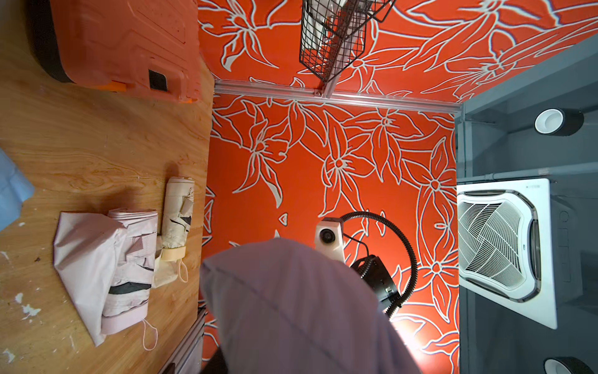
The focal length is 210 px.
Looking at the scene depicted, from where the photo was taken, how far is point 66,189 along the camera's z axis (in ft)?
0.782

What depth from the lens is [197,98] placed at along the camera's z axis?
43.6 cm

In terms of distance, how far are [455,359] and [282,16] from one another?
1167mm

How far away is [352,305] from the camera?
0.081m

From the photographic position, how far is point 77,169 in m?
0.250

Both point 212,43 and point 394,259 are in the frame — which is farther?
point 394,259

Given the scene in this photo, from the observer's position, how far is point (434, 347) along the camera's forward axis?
2.488 ft

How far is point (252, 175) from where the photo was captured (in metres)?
0.767

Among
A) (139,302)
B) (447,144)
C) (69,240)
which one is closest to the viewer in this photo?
(69,240)

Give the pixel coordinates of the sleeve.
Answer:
(291, 308)

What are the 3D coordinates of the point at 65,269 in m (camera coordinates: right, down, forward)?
(-0.261, 0.091, 0.230)

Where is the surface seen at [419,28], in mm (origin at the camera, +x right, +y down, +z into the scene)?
(273, -334, 491)

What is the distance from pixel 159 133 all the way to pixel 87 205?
0.606ft

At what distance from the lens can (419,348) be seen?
75.5 cm

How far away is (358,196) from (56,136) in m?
0.744

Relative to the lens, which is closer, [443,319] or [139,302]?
[139,302]

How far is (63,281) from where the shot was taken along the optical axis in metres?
0.234

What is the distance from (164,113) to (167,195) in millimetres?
154
